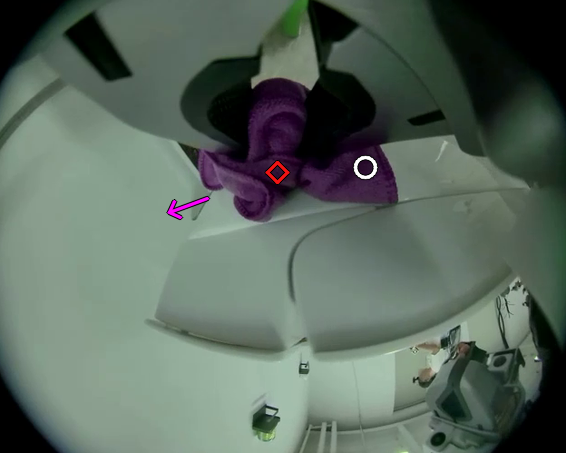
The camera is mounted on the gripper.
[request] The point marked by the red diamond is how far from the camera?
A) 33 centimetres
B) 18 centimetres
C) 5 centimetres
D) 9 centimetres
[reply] D)
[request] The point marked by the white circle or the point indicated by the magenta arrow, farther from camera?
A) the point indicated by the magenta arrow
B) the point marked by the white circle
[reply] A)
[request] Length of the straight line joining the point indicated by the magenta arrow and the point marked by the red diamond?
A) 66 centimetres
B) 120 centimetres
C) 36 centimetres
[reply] C)
